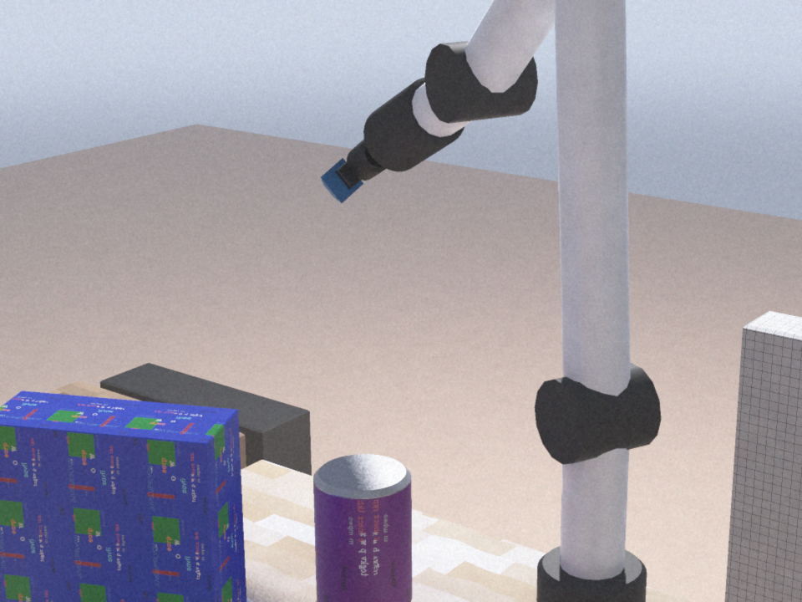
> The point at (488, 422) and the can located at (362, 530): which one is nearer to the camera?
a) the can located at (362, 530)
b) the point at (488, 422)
a
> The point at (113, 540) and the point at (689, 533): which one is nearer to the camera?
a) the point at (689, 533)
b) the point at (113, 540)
b
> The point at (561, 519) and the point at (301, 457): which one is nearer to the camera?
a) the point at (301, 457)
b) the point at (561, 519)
b
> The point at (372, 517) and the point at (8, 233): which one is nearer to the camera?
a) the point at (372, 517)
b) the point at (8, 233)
a
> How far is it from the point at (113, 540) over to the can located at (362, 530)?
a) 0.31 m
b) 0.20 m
b
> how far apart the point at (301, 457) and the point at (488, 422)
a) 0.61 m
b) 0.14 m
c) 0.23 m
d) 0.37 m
a
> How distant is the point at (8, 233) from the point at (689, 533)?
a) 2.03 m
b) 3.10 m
b
